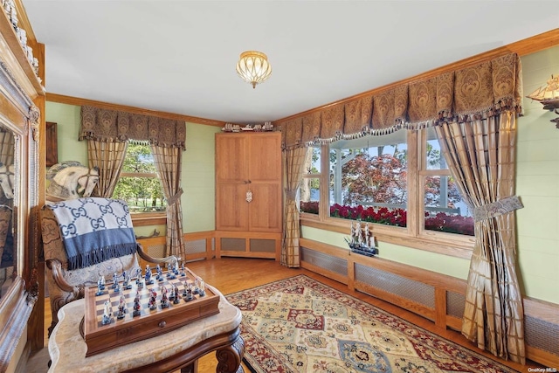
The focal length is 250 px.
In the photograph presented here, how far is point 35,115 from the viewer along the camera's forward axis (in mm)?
1702

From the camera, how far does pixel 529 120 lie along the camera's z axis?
192cm

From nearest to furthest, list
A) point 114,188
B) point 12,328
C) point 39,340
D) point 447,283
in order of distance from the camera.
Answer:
point 12,328, point 39,340, point 447,283, point 114,188

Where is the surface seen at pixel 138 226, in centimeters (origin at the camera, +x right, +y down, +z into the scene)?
(-214, 61, 380)

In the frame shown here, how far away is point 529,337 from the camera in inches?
74.5

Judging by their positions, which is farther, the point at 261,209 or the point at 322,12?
the point at 261,209

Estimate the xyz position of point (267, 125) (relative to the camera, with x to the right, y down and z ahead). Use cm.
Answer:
(-20, -106, 432)

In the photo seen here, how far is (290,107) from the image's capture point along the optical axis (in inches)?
141

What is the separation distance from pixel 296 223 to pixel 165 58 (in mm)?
2769

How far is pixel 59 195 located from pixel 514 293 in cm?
415

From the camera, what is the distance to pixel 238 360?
134 centimetres

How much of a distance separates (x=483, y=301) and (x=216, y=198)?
3.71 meters

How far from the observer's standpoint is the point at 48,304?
2777mm

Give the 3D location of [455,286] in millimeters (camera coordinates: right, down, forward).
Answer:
(1597, 912, 2270)

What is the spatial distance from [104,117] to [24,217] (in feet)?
7.31

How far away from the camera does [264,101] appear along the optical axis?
334cm

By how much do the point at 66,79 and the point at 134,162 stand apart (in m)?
1.39

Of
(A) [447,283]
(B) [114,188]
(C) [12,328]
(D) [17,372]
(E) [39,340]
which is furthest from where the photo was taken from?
(B) [114,188]

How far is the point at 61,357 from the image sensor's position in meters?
1.05

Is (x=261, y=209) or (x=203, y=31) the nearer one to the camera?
(x=203, y=31)

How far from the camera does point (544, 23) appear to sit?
5.56 feet

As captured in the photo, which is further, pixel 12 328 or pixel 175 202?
pixel 175 202

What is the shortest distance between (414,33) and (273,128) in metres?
2.78
